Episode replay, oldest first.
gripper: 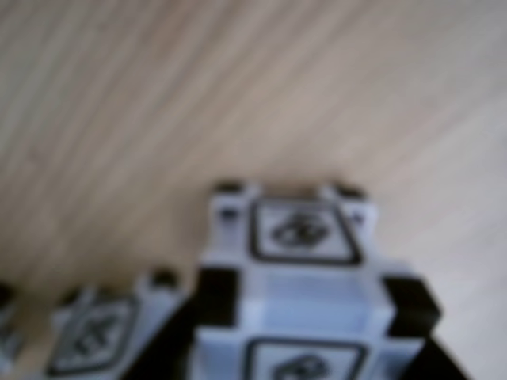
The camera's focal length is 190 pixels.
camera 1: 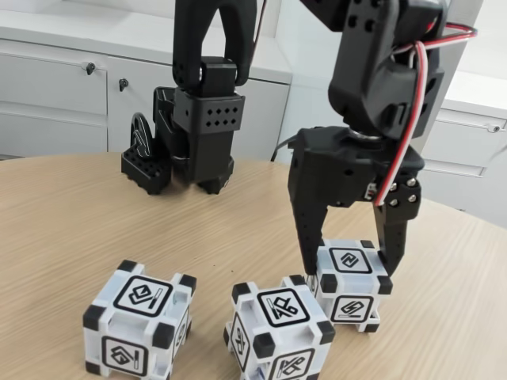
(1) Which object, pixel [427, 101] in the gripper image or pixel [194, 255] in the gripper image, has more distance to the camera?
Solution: Pixel [194, 255] in the gripper image.
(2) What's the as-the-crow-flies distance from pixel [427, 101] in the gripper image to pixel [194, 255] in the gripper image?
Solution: They're about 13.1cm apart.
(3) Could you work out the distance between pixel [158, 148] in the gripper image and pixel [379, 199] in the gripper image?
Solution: approx 10.8cm
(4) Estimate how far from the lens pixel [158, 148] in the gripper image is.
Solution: The depth is 8.6cm.
